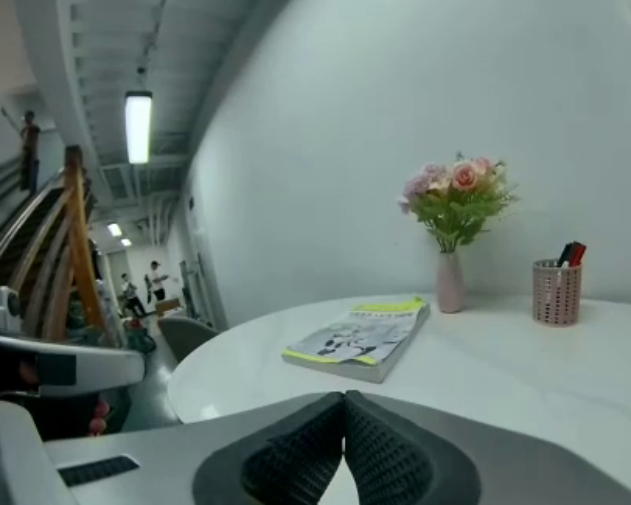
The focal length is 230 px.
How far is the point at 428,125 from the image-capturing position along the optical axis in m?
0.541

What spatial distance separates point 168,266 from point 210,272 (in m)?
2.016

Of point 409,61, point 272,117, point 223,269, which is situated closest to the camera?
point 409,61

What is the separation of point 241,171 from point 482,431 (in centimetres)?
164.1

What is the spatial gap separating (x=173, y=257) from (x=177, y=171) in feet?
5.222

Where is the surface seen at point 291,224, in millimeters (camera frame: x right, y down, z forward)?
(-114, -132, 1116)

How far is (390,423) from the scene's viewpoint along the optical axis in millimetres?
64

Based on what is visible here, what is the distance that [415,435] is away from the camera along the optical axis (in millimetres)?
55

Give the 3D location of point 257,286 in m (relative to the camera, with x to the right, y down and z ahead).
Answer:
(-0.397, 0.227, 1.577)

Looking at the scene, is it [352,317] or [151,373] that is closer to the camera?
[352,317]

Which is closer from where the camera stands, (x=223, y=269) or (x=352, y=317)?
(x=352, y=317)

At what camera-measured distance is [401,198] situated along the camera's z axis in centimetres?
49.3

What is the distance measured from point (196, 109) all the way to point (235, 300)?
2110 mm

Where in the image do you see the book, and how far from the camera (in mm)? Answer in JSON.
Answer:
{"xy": [359, 337], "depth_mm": 385}

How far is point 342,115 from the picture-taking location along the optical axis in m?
0.763

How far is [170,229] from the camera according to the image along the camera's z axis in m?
4.068

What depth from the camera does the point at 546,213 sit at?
35.9cm

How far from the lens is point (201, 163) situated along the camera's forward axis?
2.317 metres
